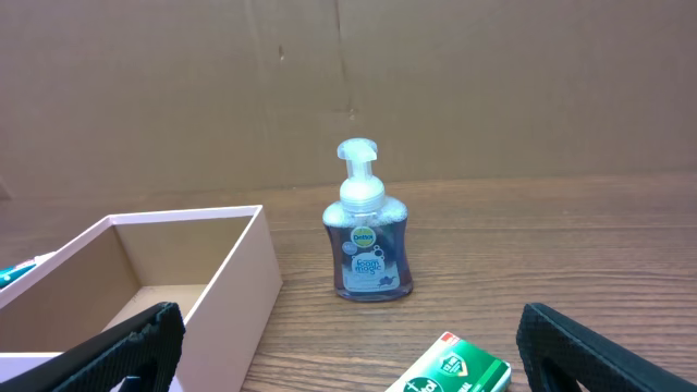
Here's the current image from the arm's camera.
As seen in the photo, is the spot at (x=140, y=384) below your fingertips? Yes.
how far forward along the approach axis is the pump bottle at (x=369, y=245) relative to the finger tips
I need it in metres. Roughly 0.209 m.
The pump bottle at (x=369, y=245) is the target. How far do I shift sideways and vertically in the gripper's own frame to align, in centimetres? Right 2.1 cm and down 10.9 cm.
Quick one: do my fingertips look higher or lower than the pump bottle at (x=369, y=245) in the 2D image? Lower.
